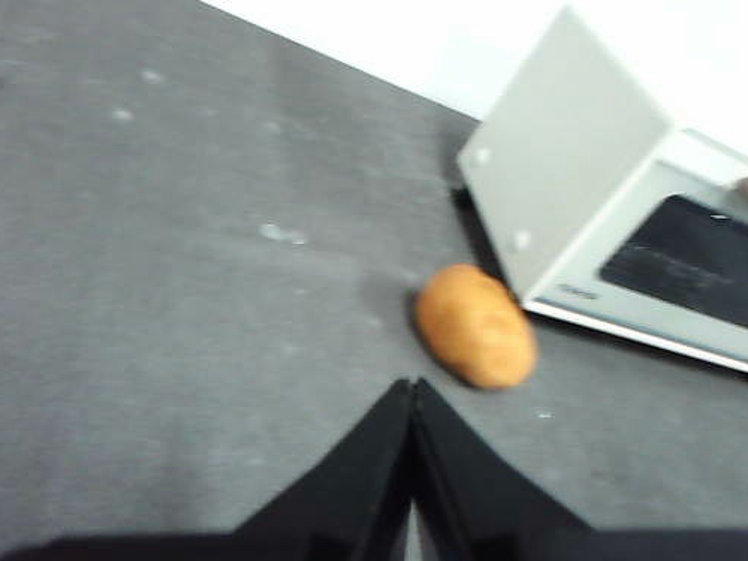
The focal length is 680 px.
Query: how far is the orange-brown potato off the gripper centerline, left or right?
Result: Right by 4.1 cm
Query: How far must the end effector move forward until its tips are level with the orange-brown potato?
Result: 29.1 cm
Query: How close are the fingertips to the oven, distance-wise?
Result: 43.4 cm
